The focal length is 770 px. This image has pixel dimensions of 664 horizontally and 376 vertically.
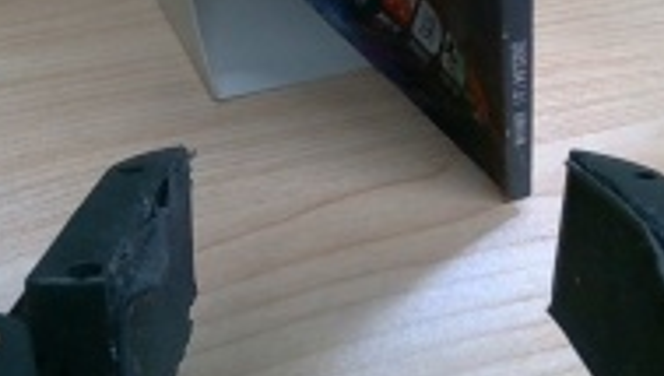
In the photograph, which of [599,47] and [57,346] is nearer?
[57,346]

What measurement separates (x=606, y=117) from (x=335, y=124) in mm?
91

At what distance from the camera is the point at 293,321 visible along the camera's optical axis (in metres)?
0.178

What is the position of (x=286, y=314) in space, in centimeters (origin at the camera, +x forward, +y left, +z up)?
(17.8, 1.1, -2.9)

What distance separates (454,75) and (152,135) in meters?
0.085

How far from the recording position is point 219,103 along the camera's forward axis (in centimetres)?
21.1

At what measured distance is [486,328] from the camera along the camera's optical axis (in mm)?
189

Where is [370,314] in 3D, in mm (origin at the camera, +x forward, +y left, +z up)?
(183, -9, -30)

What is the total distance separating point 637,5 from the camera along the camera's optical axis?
28.7cm

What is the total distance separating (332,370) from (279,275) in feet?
0.086

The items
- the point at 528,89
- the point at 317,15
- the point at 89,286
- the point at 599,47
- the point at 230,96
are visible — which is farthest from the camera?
the point at 599,47

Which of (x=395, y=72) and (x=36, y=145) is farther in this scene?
(x=395, y=72)

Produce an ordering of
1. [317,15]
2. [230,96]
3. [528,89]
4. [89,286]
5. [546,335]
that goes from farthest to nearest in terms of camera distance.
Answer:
[317,15], [230,96], [546,335], [528,89], [89,286]

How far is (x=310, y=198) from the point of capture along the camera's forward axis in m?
0.199

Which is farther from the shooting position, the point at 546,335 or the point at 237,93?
the point at 237,93

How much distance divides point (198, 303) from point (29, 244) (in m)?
0.041

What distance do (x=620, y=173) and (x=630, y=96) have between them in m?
0.174

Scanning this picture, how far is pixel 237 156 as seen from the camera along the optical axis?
0.201m

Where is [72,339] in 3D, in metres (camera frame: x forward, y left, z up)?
(0.071, 0.024, -0.014)

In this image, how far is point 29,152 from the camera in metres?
0.187

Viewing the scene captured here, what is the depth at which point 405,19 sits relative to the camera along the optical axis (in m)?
0.226

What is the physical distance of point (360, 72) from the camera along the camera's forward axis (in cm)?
23.1
